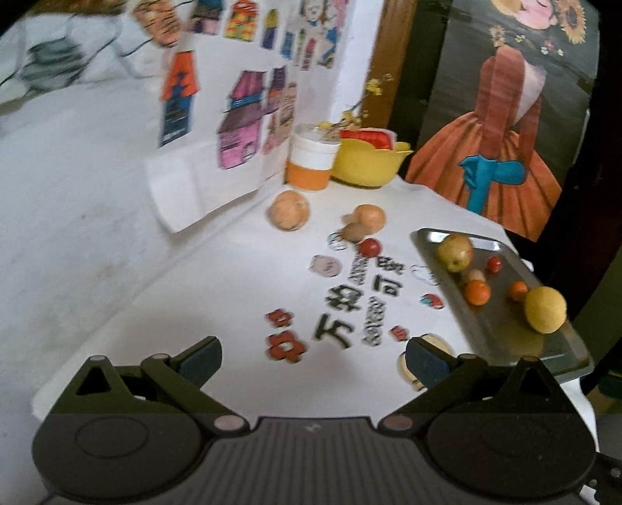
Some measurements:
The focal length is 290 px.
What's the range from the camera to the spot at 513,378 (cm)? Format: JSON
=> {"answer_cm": 6.9}
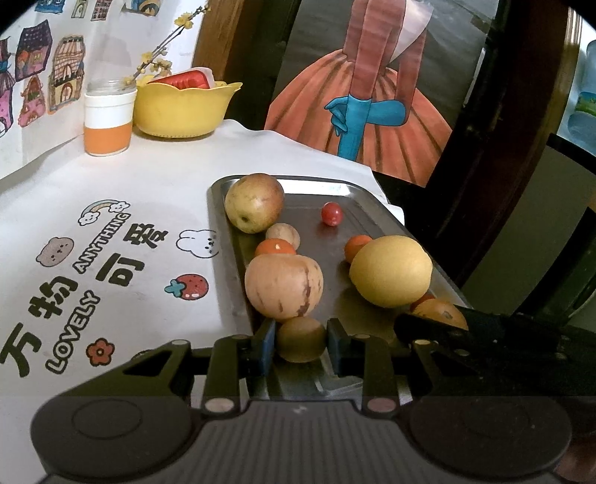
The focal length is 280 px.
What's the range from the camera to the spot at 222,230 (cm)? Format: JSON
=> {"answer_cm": 22.5}
